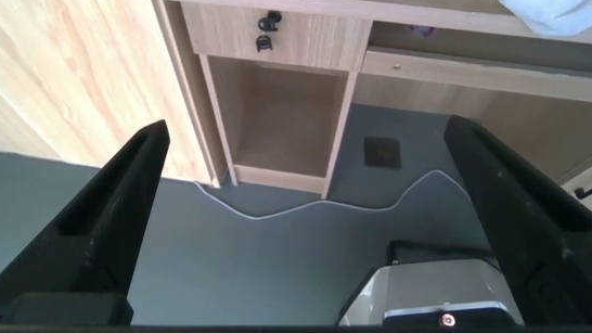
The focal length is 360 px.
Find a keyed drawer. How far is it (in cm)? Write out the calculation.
Pixel: (313, 40)
Edges: (187, 27), (365, 46)
Apparent size = sqrt((365 - 187)^2 + (46 - 27)^2) = 179 px
True size: about 28.2 cm
Distance from the camera = focal length * true size / apparent size = 360 * 28.2 / 179 = 56.7 cm
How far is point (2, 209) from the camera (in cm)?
106.4
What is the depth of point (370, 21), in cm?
50.6
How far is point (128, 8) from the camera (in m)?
0.545
